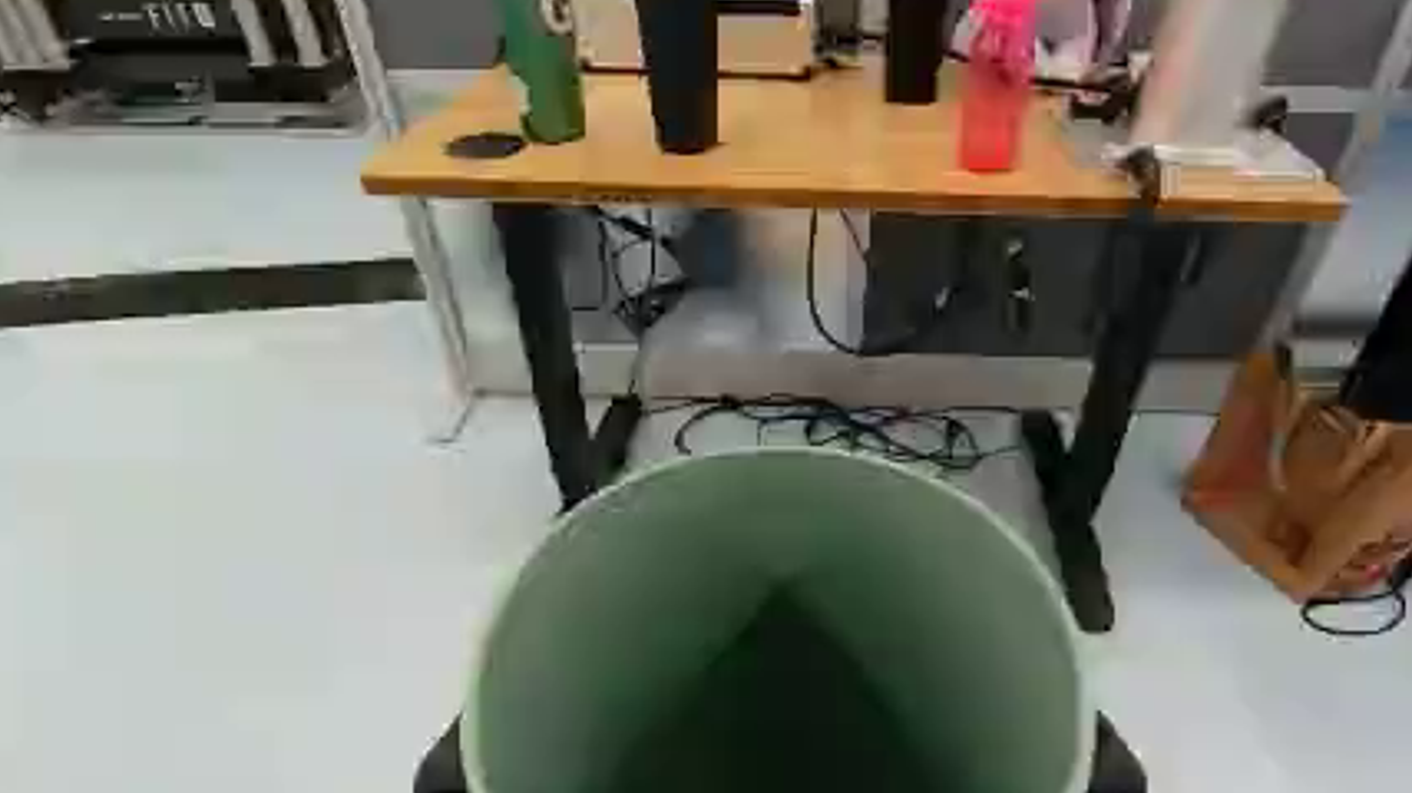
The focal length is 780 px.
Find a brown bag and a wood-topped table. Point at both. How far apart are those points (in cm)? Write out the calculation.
Brown bag: at (1321, 487), depth: about 124.7 cm
Wood-topped table: at (811, 173), depth: about 86.5 cm
Difference across the image: about 89.8 cm
Depth difference = 124.7 - 86.5 = 38.2 cm
Distance = sqrt(difference across the image^2 + depth difference^2) = sqrt(89.8^2 + 38.2^2) = 97.6 cm
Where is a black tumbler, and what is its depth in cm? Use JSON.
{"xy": [686, 71], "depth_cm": 85.0}
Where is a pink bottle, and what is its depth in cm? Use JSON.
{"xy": [993, 97], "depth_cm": 81.8}
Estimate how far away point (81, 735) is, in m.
1.063
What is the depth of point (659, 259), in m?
1.489
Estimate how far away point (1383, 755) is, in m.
1.077
